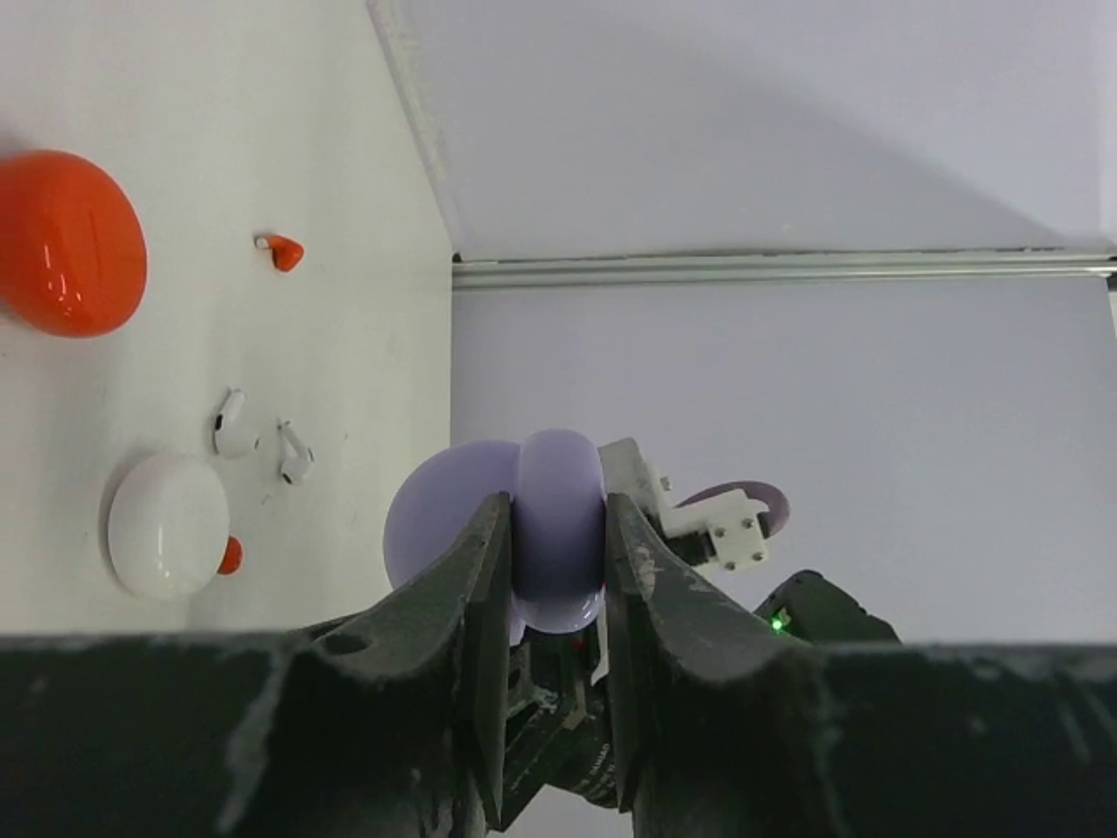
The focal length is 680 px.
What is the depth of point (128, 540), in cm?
20.6
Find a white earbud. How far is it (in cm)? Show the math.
Position in the image: (234, 440)
Opposite edges: (223, 403), (242, 456)
Size in pixels = √((242 - 223)² + (456 - 403)²) = 56 px
Actual size ≈ 2.4 cm
Depth = focal length · actual size / size in pixels = 680 · 2.4 / 56 = 29.1 cm
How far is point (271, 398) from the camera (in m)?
0.333
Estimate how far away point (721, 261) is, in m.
0.947
